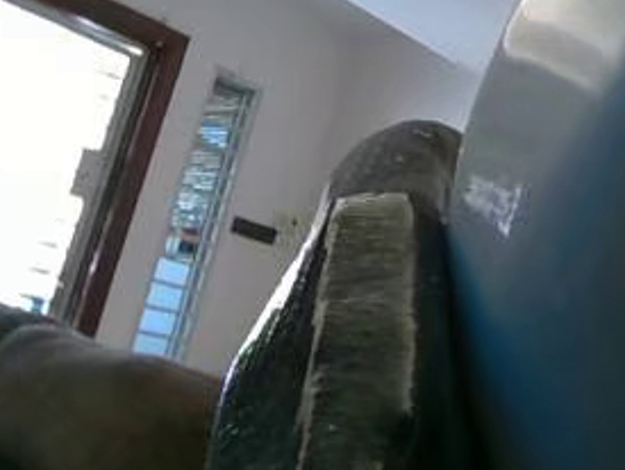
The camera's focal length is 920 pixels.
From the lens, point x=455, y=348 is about 67 mm away.
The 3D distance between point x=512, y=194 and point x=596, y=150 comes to 7 mm.
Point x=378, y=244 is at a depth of 66 mm.
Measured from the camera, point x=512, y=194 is 63 mm away.
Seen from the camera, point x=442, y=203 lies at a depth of 72 mm.
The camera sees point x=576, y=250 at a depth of 61 mm.
